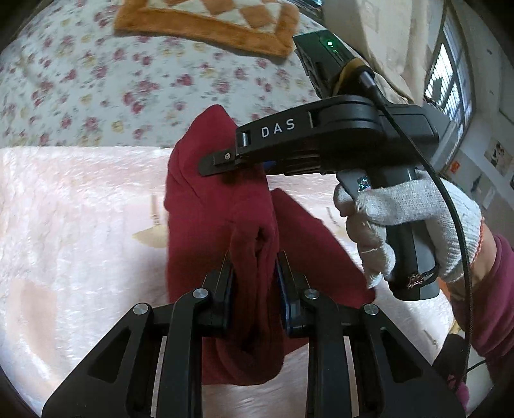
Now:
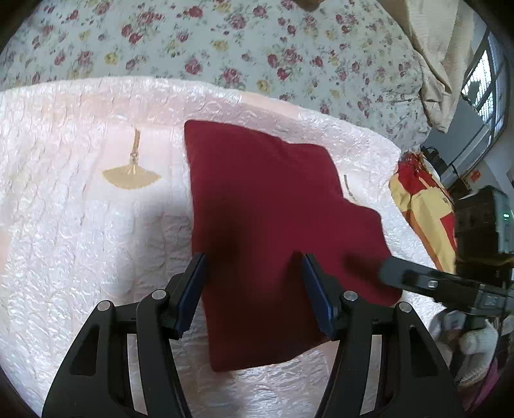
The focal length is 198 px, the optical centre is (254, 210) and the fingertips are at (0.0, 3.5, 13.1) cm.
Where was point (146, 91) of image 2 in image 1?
[157, 160]
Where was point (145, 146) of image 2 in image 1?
[162, 208]
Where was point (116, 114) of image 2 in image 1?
[132, 182]
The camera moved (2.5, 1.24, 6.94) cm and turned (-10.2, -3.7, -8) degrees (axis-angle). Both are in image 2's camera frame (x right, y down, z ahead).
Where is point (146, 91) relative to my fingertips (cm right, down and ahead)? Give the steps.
Match in image 1: (157, 160)
Lens distortion: too large to triangulate
Depth ≈ 19.9 cm
Right of the camera ≈ -14.5 cm
Down from the camera ≈ -15.9 cm
Offset = (right, down, depth) - fingertips = (-14.5, -15.9, 19.9) - (0.0, 3.5, 13.1) = (-14.5, -19.4, 6.8) cm
Is that point where the fingertips would close? no
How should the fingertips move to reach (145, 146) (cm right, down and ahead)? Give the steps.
Match in image 1: (162, 208)
Lens distortion: too large to triangulate
Depth ≈ 22.8 cm
Right of the camera ≈ -14.8 cm
Down from the camera ≈ -8.7 cm
Offset = (right, down, depth) - fingertips = (-14.8, -8.7, 22.8) - (0.0, 3.5, 13.1) = (-14.8, -12.2, 9.7) cm
Is that point where the fingertips would close? no
